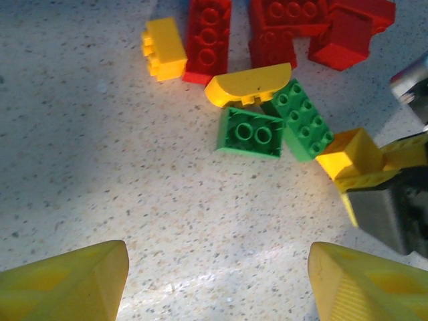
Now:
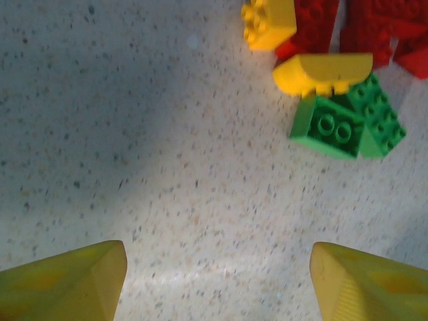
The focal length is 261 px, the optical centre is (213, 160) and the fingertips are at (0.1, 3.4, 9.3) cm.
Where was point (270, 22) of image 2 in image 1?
[159, 60]
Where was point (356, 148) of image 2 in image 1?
[279, 148]
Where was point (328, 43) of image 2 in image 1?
[226, 62]
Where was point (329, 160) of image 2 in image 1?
[258, 166]
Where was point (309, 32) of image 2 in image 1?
[205, 56]
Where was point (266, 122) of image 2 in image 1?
[186, 143]
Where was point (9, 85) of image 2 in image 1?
out of view
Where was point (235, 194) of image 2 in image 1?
[167, 215]
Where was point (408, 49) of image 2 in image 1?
[318, 45]
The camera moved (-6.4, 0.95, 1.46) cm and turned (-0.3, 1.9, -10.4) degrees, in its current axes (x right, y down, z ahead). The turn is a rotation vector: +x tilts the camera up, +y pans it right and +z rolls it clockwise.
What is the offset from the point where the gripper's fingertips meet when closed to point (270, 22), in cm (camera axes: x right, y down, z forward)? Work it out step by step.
Match in image 1: (159, 60)
Lens distortion: small
Without the rotation = (159, 60) rotated by (0.3, -1.9, 10.4) degrees = (169, 49)
Parallax in x = 169 − 270 = -101 px
Pixels from centre = 169 − 213 = -44 px
Depth = (focal length × move right − pixels from centre × move ahead) / parallax = (261 × (-6.4) − (-44) × 1.46) / (-101) = (-1670.4 − (-64.24)) / (-101) = -1606.16 / (-101) = 15.9 cm
Right of the camera = (x − centre x) × depth / focal length = (270 − 213) × 15.9 / 261 = 3.5 cm
Down from the camera = (y − centre y) × depth / focal length = (22 − 160) × 15.9 / 261 = -8.4 cm
From the fingertips = (right, down, depth) − fingertips = (3.5, -8.4, 15.9) − (0.1, 3.4, 9.3) = (3.4, -11.8, 6.6) cm
Between the fingers? no
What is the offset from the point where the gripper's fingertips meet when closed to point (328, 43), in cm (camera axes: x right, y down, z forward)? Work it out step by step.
Match in image 1: (226, 62)
Lens distortion: small
Without the rotation = (226, 62) rotated by (0.3, -1.9, 10.4) degrees = (235, 64)
Parallax in x = 235 − 328 = -93 px
Pixels from centre = 235 − 213 = 22 px
Depth = (focal length × move right − pixels from centre × move ahead) / parallax = (261 × (-6.4) − 22 × 1.46) / (-93) = (-1670.4 − 32.12) / (-93) = -1702.52 / (-93) = 18.3 cm
Right of the camera = (x − centre x) × depth / focal length = (328 − 213) × 18.3 / 261 = 8.1 cm
Down from the camera = (y − centre y) × depth / focal length = (43 − 160) × 18.3 / 261 = -8.2 cm
From the fingertips = (right, down, depth) − fingertips = (8.1, -8.2, 18.3) − (0.1, 3.4, 9.3) = (8.0, -11.6, 9.0) cm
Between the fingers? no
